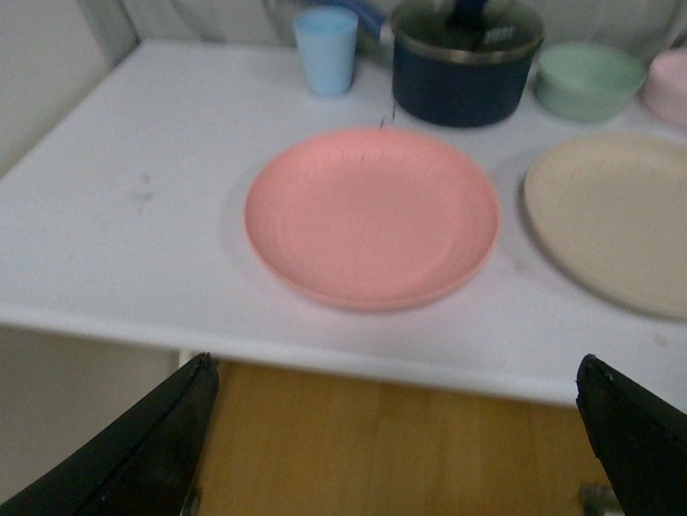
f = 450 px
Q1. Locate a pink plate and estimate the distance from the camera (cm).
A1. (372,214), 42.5 cm

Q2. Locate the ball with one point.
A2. I can't find the ball in this picture.

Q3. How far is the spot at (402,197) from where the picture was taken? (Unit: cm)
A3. Roughly 44.0 cm from the viewpoint.

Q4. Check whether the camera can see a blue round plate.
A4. No.

